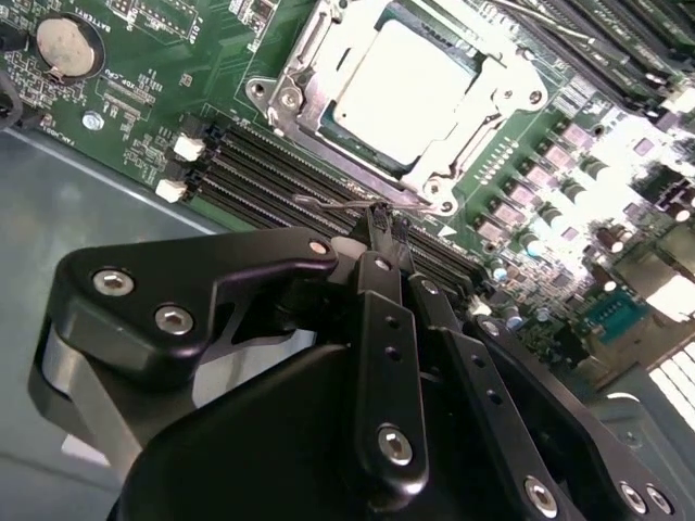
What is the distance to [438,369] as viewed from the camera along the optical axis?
0.324 ft

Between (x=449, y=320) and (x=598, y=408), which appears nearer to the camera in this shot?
(x=449, y=320)

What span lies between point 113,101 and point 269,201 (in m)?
0.07

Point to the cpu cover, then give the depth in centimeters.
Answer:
(324, 52), 15.5 centimeters

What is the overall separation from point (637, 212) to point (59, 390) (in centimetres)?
22.4

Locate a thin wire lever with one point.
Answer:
(305,199)

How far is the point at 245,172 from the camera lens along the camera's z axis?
0.601ft

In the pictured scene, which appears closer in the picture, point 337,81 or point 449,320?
point 449,320

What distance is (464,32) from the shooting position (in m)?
0.16

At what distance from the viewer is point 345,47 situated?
0.15 metres

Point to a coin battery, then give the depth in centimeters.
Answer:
[65,49], 15.5 centimeters

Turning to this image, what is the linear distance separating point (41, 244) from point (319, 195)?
13.0 cm

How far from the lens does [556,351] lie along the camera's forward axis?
0.23 metres

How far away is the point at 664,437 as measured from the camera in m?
0.17

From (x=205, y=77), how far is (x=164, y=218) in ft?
0.20

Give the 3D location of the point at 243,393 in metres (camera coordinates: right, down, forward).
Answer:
(-0.017, 0.023, 0.072)

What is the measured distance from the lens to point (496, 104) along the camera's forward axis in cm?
16.5

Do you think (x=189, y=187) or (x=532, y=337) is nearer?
(x=189, y=187)

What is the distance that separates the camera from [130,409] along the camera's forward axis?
0.07 m

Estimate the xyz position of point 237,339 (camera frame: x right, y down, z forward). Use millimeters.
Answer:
(-27, 20, 106)
